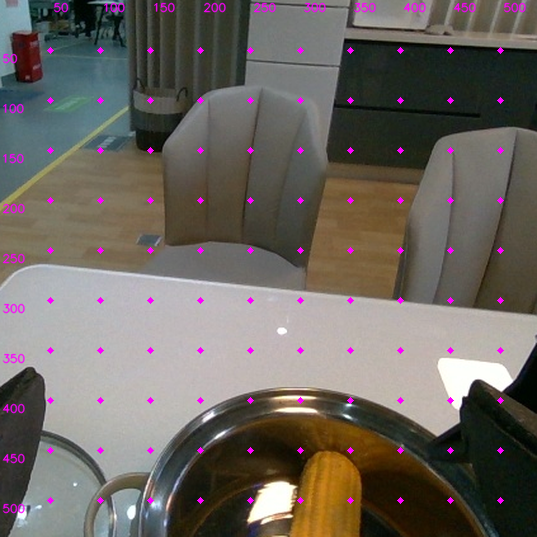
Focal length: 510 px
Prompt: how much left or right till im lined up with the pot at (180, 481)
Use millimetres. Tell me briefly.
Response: Approximately 25 mm left.

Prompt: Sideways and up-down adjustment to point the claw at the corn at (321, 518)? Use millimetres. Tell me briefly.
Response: It needs 71 mm right and 238 mm down.

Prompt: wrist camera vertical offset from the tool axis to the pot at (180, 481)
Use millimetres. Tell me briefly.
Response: Move 218 mm down.

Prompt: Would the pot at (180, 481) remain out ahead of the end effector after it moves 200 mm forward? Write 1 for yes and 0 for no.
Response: 0

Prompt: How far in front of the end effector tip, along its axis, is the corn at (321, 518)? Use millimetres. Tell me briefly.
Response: 139 mm.

